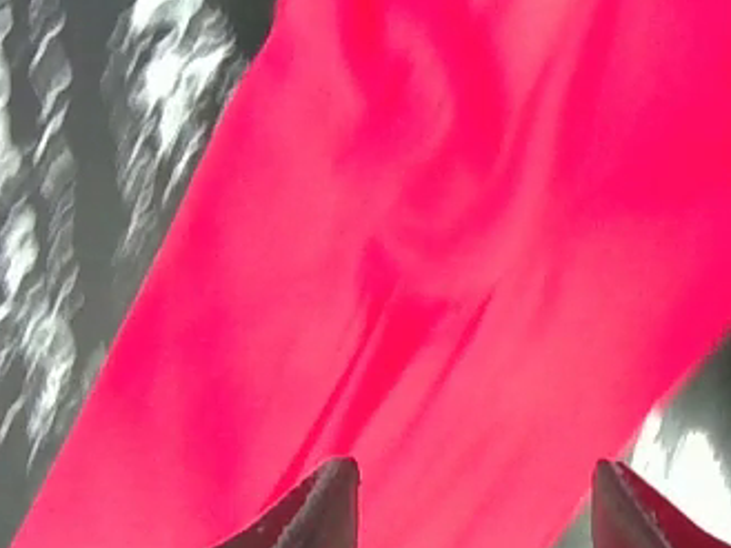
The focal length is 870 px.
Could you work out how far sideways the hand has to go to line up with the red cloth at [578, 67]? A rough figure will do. right: 38 mm
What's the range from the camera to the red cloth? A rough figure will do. ~320 mm
